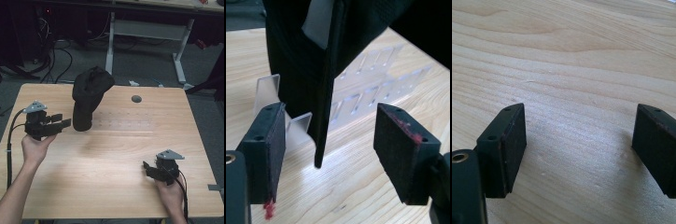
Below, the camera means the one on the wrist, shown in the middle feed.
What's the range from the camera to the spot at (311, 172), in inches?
Around 10.4 inches.
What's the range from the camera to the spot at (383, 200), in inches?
Around 10.8 inches.
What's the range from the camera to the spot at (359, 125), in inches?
Around 13.6 inches.
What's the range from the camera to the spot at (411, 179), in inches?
Around 3.2 inches.
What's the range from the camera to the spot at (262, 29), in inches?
Around 17.0 inches.
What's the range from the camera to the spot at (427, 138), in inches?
Around 3.2 inches.
